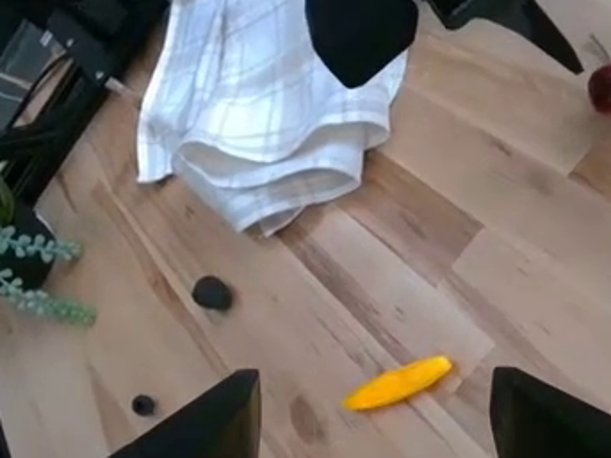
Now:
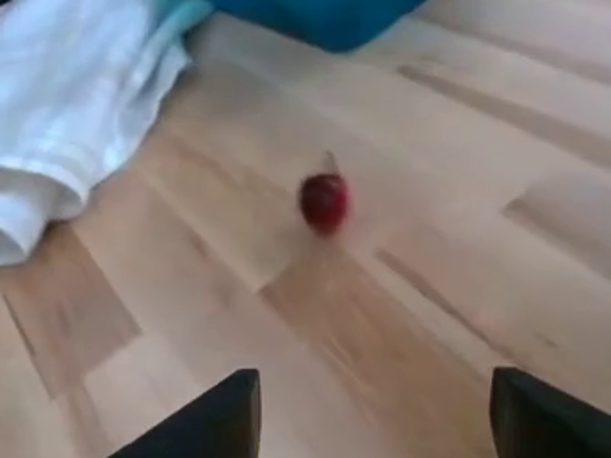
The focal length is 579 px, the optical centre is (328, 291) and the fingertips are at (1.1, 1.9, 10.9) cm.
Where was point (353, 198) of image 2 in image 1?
out of view
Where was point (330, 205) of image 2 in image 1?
out of view
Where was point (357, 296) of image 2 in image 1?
out of view
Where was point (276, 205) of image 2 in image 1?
[556, 96]
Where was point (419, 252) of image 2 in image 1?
out of view
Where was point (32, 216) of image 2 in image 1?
[356, 153]
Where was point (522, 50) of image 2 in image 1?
out of view
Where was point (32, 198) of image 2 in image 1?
[354, 140]
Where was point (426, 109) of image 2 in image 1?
out of view
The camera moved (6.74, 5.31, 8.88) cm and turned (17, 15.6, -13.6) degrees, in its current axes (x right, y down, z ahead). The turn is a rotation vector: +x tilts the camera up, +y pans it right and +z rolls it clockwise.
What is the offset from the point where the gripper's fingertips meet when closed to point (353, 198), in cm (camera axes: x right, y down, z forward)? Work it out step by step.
In image 1: out of view, so can't triangulate
Estimated depth ~ 25.3 cm
Right of the camera = (x - centre x) * depth / focal length = (353 - 328) * 25.3 / 579 = 1.1 cm
Down from the camera = (y - centre y) * depth / focal length = (198 - 291) * 25.3 / 579 = -4.1 cm
Offset = (right, down, depth) - fingertips = (1.1, -4.1, 25.3) - (1.1, 1.9, 10.9) = (0.0, -6.0, 14.4) cm
Between the fingers? no
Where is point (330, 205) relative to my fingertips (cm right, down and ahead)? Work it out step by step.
In image 1: out of view, so can't triangulate
Estimated depth ~ 23.0 cm
Right of the camera = (x - centre x) * depth / focal length = (330 - 328) * 23.0 / 579 = 0.1 cm
Down from the camera = (y - centre y) * depth / focal length = (205 - 291) * 23.0 / 579 = -3.4 cm
Offset = (right, down, depth) - fingertips = (0.1, -3.4, 23.0) - (1.1, 1.9, 10.9) = (-1.0, -5.3, 12.1) cm
Between the fingers? no
